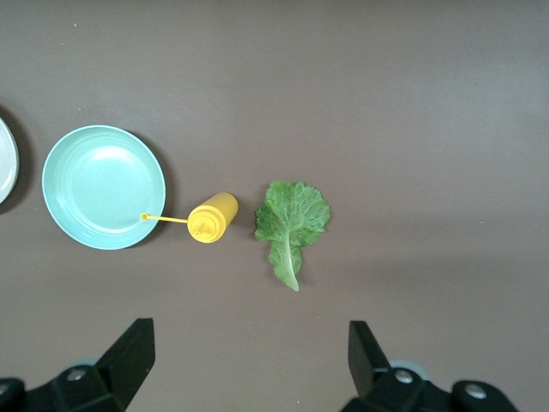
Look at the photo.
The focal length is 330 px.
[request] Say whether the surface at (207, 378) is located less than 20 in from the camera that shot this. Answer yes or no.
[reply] No.
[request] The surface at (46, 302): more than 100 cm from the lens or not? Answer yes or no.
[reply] No.
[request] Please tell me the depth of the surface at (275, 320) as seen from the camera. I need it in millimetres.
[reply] ~579 mm.
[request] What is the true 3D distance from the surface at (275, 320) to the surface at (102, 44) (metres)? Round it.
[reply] ~0.53 m.
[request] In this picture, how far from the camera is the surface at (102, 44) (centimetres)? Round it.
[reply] ~51 cm.
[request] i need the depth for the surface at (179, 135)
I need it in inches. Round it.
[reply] ~21 in.
